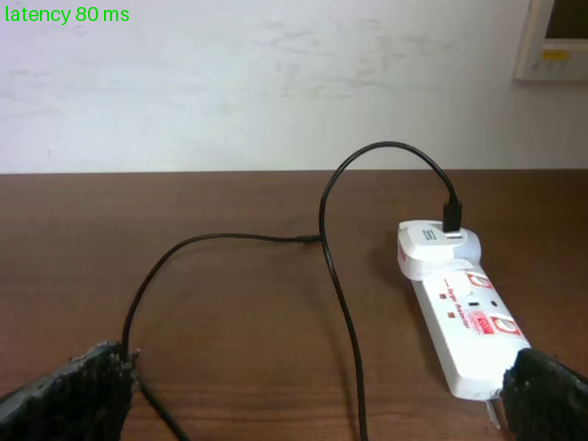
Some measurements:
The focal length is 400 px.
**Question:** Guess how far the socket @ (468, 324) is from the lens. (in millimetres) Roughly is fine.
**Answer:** about 292 mm

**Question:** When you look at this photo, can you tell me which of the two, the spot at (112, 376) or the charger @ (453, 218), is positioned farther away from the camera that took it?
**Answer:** the charger @ (453, 218)

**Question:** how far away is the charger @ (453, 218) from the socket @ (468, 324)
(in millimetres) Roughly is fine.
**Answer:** about 93 mm

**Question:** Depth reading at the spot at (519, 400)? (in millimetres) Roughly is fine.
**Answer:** about 87 mm

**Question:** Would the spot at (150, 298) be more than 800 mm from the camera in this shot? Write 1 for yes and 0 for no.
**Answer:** 0

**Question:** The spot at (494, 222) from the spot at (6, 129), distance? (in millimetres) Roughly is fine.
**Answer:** about 683 mm

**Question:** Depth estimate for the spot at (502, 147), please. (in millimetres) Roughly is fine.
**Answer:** about 603 mm

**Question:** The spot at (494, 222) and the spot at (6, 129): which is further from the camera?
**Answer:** the spot at (6, 129)

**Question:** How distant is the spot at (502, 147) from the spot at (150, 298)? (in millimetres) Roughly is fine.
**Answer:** about 547 mm

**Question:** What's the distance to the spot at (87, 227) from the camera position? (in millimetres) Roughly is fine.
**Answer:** about 486 mm

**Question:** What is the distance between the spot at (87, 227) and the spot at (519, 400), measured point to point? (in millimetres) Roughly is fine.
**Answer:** about 496 mm

